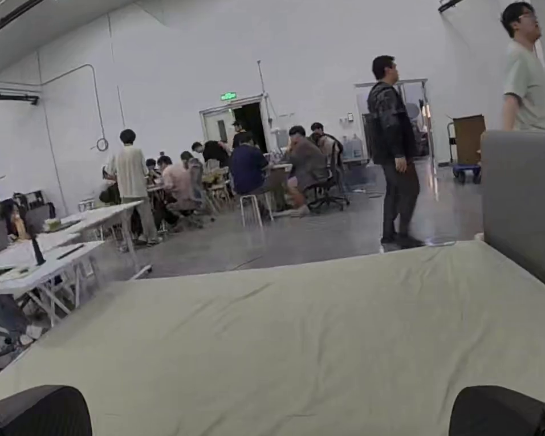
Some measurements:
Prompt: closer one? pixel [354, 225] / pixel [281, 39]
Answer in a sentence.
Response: Pretty sure it's pixel [354, 225].

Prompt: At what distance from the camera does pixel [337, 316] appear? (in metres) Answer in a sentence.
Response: I'd estimate 1.00m.

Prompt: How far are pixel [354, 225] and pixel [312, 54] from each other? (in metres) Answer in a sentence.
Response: They're about 4.75m apart.

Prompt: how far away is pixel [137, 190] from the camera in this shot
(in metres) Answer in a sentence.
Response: Its depth is about 4.00m.

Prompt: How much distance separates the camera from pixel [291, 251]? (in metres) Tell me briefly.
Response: Around 3.29m.

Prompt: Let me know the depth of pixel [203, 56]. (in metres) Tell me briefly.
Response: Roughly 6.86m from the viewpoint.

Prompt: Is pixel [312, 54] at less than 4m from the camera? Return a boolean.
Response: false

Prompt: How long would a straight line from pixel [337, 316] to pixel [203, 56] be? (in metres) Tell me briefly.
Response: Just about 7.36m.

